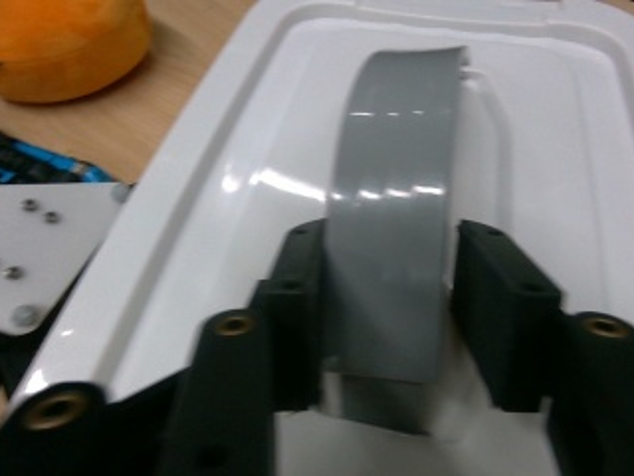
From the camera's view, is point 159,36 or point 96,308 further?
point 159,36

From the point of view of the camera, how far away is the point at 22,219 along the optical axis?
0.492 ft

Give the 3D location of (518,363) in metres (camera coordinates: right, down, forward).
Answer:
(0.035, 0.022, 0.071)

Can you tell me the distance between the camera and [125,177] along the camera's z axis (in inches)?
12.58

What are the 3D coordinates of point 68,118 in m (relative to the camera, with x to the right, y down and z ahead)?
(-0.199, -0.096, 0.360)

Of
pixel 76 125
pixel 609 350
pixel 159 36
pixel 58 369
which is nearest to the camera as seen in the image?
pixel 609 350

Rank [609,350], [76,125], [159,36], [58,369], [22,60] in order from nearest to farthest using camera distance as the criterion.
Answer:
[609,350] < [58,369] < [22,60] < [76,125] < [159,36]

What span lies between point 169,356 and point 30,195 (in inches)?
3.07

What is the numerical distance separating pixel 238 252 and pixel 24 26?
0.939 ft

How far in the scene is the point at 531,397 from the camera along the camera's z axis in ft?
0.240

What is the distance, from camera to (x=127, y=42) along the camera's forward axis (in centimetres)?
34.8

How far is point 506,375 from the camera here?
72mm

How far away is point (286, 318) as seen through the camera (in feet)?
0.237

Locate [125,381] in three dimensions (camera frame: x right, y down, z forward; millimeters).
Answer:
(-54, 41, 126)

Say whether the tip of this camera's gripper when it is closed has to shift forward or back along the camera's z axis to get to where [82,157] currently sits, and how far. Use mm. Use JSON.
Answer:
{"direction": "forward", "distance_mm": 223}

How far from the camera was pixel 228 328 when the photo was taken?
0.070 m

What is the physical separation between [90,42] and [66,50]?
0.017 m

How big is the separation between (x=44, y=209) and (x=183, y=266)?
52 millimetres

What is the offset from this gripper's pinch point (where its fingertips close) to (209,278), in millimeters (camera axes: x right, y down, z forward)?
(-53, 7, 35)

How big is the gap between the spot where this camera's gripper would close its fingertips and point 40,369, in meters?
0.102

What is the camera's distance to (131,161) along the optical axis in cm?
32.8

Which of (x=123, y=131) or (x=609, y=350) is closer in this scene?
(x=609, y=350)

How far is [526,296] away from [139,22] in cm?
38.2

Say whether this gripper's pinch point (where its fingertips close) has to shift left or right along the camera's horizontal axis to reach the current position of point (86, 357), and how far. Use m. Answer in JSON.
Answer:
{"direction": "left", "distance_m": 0.084}

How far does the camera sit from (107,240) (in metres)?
0.152

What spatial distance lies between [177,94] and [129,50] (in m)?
0.047

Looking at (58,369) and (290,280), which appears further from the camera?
(58,369)
